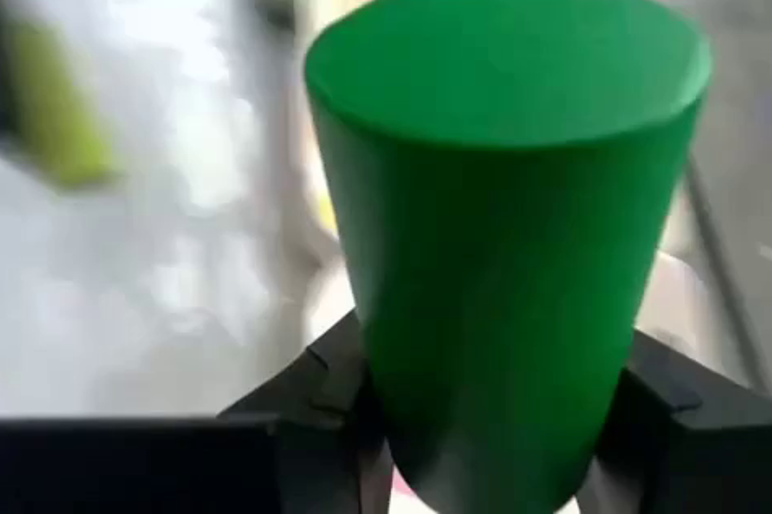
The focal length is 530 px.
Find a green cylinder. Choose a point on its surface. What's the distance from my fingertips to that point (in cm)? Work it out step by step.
Where the fingertips would meet: pixel (460, 315), depth ≈ 10.9 cm
Green cylinder: pixel (510, 89), depth ≈ 4.7 cm
Forward = object depth − fingertip depth = 4.7 − 10.9 = -6.2 cm
Right of the fingertips ≈ -0.2 cm
Down from the fingertips ≈ -3.1 cm
Total distance = √(forward² + right² + down²) = √((-6.2)² + (-0.2)² + (-3.1)²) = 6.9 cm
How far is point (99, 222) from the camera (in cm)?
24.8
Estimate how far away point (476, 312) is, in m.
0.052
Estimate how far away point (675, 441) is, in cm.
5.6
